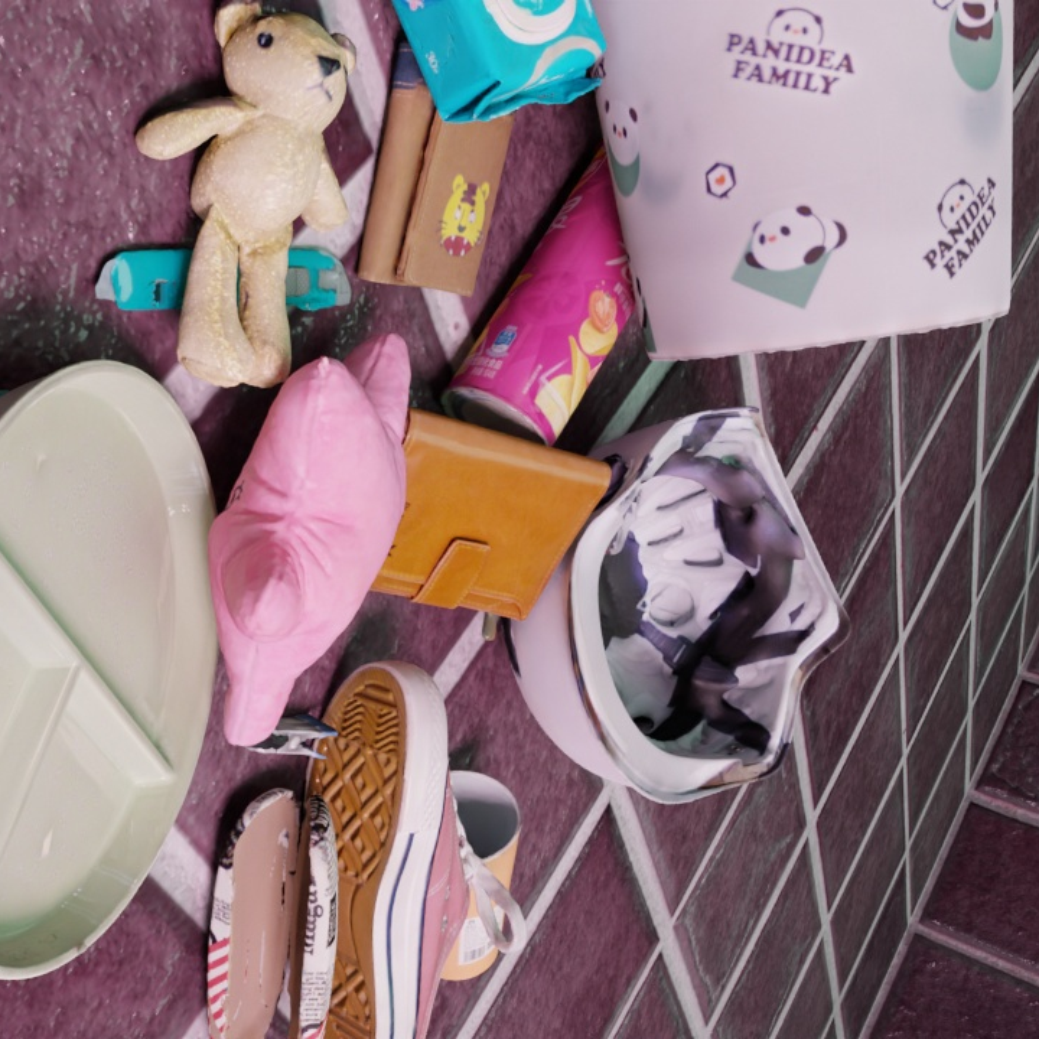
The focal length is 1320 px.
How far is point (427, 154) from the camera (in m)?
0.647
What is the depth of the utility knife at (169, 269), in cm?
57.8
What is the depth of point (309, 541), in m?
0.547
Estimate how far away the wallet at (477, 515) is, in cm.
71.4
